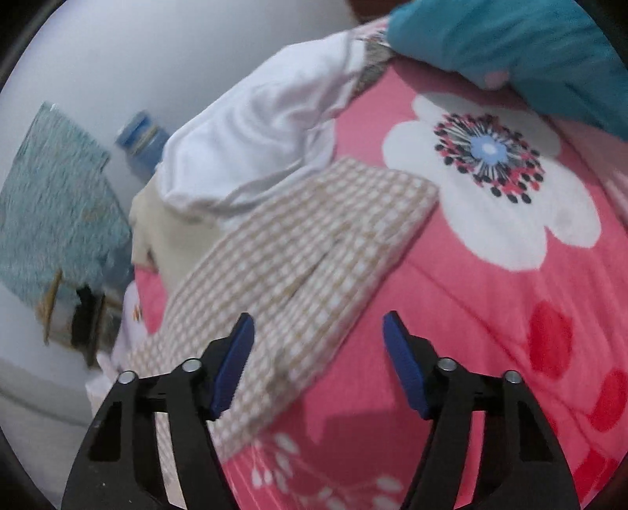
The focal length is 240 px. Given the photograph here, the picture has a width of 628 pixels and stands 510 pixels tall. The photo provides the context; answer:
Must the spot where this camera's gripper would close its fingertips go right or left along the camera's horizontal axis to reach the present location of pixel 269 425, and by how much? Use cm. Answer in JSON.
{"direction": "left", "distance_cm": 4.3}

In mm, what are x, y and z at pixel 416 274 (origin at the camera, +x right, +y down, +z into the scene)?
(73, 12, 173)

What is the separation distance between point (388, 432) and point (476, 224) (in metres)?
0.171

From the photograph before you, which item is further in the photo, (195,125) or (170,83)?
(170,83)

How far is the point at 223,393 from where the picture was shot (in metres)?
0.071

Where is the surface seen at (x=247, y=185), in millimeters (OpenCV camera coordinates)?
(-76, -76, 240)

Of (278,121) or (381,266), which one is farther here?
(278,121)

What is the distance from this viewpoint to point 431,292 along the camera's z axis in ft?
0.528

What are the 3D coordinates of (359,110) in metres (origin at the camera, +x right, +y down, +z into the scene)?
(0.060, -0.219, 0.309)

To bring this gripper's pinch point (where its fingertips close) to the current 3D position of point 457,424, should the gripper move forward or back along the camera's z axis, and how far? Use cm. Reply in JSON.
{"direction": "back", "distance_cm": 8.3}

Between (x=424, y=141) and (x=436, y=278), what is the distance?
6.25 inches

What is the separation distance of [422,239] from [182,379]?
18.1 cm

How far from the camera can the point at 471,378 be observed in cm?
6.2

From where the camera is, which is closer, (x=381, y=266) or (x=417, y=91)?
(x=381, y=266)

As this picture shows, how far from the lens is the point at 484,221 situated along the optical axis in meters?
0.163

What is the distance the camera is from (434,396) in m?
0.062

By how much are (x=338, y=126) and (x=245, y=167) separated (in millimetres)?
154

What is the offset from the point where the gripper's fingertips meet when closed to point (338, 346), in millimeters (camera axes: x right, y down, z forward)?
(14, 31, 46)

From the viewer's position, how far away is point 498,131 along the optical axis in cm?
18.9

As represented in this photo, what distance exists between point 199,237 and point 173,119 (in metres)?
1.449

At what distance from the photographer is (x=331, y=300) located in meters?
0.185

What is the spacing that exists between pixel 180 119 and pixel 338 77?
4.424 feet

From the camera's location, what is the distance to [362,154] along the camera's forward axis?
26.1 centimetres

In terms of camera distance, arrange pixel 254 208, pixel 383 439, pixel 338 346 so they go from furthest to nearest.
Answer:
pixel 254 208
pixel 338 346
pixel 383 439

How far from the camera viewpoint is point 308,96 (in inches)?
12.27

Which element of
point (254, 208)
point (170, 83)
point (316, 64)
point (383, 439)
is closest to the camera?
point (383, 439)

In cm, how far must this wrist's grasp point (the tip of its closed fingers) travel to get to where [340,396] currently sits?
7.6
